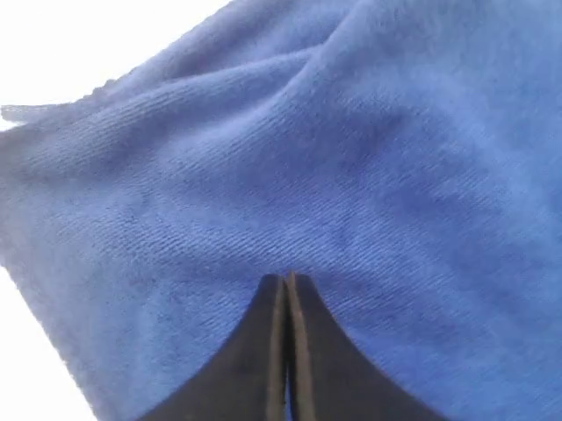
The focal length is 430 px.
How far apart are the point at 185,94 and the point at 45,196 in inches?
2.21

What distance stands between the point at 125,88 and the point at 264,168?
0.057 metres

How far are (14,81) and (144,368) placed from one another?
0.110m

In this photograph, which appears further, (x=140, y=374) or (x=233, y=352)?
(x=140, y=374)

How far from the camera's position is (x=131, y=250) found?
0.132 meters

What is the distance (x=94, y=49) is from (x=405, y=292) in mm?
135

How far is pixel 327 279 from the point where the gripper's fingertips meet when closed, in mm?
18

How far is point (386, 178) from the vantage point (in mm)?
145

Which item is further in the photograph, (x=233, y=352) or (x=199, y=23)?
(x=199, y=23)

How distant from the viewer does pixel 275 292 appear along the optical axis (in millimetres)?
103

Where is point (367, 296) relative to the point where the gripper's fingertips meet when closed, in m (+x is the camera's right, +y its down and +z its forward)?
(0.025, 0.001, 0.013)

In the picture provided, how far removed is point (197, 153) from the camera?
0.458 feet

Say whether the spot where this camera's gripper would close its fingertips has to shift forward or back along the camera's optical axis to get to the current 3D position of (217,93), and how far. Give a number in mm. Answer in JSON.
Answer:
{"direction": "forward", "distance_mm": 27}

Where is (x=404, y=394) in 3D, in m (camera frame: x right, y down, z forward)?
(0.019, 0.031, 0.066)

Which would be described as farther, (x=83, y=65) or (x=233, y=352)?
(x=83, y=65)

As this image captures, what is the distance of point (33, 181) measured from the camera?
141mm

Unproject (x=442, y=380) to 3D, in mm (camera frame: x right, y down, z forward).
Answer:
(49, 57, 131)

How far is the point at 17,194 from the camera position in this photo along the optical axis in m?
0.141

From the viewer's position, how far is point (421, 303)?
0.134 meters

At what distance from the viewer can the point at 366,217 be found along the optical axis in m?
0.140

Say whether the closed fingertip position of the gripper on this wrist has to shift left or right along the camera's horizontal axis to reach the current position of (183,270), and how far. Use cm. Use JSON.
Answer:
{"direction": "left", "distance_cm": 3.1}

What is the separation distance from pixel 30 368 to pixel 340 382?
0.118 metres

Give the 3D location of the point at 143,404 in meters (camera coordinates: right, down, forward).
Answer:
(-0.039, 0.062, 0.127)

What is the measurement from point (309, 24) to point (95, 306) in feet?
0.393

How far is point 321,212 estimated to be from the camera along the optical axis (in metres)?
0.140
